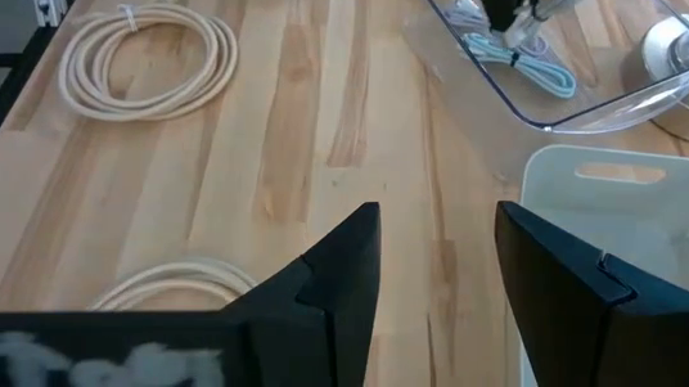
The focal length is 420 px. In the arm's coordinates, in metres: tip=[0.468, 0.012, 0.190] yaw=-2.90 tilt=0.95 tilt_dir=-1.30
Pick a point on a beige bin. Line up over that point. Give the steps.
Beige bin: at (676, 221)
Where the gripper would land: (434, 349)
Error right in the picture ≈ 0.176 m
Error up in the picture ≈ 0.080 m
Picture right, in the arm's axes = (cos(yaw), sin(yaw)) = (cos(-2.90), sin(-2.90)) = (-0.971, -0.239)
Picture up, in the arm's axes = (-sin(yaw), cos(yaw)) = (0.239, -0.971)
Move = error right · picture right + error up · picture up = 0.176 · (-0.971, -0.239) + 0.080 · (0.239, -0.971) = (-0.152, -0.120) m
New position = tip + move = (0.468, 0.012) + (-0.152, -0.120) = (0.316, -0.108) m
Length of the move = √((-0.152)² + (-0.120)²) = 0.194 m
Already lined up (within 0.02 m)? 0.194 ≥ 0.02, so no
